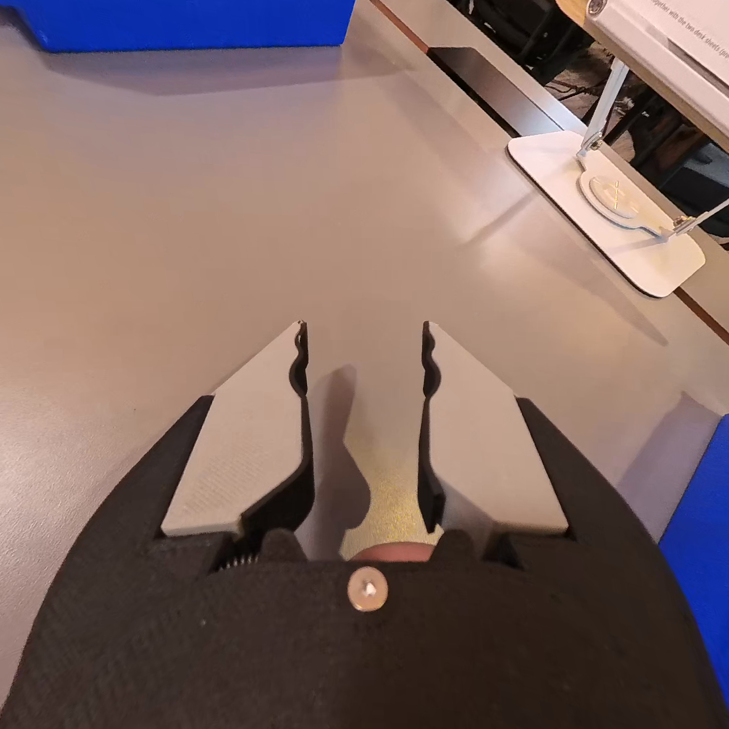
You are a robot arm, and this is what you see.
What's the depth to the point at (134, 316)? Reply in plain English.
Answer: The distance from the camera to the point at (134, 316) is 16.8 cm.
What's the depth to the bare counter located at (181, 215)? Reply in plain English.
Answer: The distance from the camera to the bare counter located at (181, 215) is 20.2 cm.
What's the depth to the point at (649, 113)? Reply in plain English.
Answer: The distance from the camera to the point at (649, 113) is 191.4 cm.
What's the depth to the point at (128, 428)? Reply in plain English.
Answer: The distance from the camera to the point at (128, 428) is 14.8 cm.
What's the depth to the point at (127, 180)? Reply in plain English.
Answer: The distance from the camera to the point at (127, 180) is 20.1 cm.
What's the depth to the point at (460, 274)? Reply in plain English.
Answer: The distance from the camera to the point at (460, 274) is 25.3 cm.
